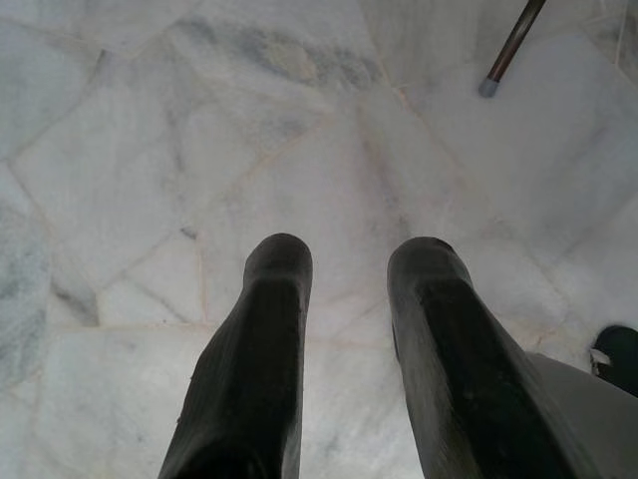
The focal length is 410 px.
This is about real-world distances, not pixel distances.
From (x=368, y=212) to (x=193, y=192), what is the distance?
0.287 metres

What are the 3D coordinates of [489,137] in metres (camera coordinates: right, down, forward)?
(0.256, -0.160, 0.617)

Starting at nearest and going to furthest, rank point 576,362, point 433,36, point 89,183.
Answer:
point 576,362 → point 433,36 → point 89,183

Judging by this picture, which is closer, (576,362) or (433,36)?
(576,362)

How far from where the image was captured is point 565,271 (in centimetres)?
59.6

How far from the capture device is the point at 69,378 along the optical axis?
0.670 meters

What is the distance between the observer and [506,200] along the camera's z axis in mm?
609

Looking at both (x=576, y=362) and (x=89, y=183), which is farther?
(x=89, y=183)

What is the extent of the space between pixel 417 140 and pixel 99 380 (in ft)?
2.122

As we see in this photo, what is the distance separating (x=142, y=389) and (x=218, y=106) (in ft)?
1.580

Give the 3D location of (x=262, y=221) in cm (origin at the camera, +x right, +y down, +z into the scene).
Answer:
(-9.6, -3.3, 64.7)

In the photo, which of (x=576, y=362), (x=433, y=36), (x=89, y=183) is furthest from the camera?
(x=89, y=183)

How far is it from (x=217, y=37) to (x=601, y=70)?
2.009 feet

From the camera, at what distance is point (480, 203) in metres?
0.613

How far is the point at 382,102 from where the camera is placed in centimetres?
63.8

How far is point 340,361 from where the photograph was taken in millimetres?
621

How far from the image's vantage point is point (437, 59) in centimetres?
63.3

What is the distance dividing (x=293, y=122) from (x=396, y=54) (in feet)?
0.644

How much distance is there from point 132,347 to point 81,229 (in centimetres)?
22.1

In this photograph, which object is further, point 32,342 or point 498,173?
point 32,342

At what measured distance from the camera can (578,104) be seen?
0.607 metres

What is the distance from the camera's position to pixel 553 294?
59.6cm

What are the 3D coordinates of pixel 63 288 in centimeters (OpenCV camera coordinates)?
(-44.1, 8.0, 68.1)
